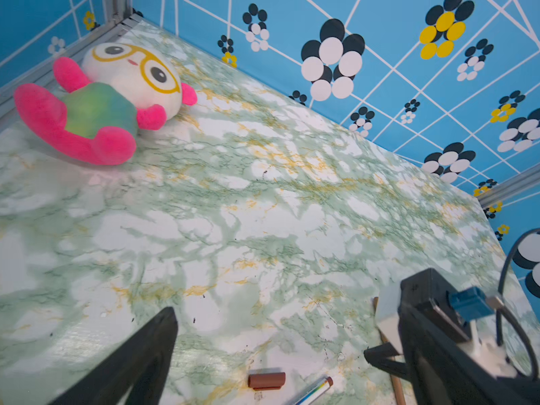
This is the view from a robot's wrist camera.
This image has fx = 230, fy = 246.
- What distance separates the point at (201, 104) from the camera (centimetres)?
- 43 centimetres
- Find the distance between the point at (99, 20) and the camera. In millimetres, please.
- 470 millimetres
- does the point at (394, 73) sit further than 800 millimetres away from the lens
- no
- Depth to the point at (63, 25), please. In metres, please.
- 0.40 metres
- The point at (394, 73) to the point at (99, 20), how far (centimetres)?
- 66 centimetres
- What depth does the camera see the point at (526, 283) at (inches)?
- 24 inches
